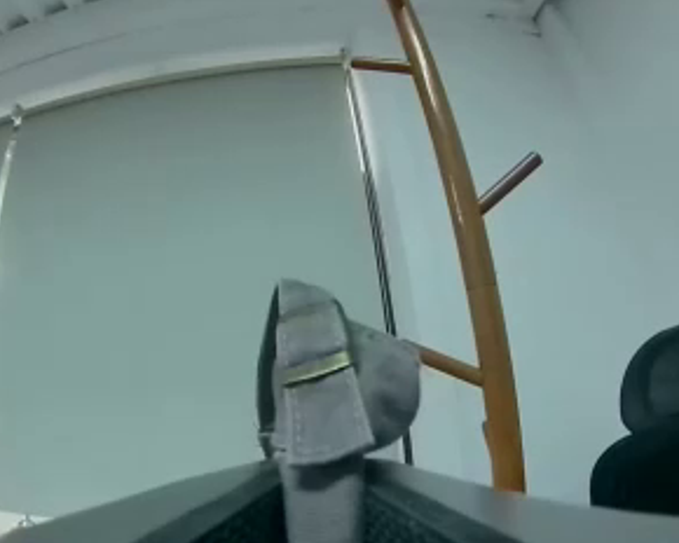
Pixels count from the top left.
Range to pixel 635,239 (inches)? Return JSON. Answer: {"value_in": 51}
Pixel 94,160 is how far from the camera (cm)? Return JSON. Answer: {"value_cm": 140}
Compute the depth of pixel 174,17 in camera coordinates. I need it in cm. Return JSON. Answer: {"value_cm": 132}
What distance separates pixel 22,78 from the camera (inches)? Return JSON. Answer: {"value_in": 51}
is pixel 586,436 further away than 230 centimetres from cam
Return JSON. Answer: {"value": false}
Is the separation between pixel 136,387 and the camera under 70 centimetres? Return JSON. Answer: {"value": false}
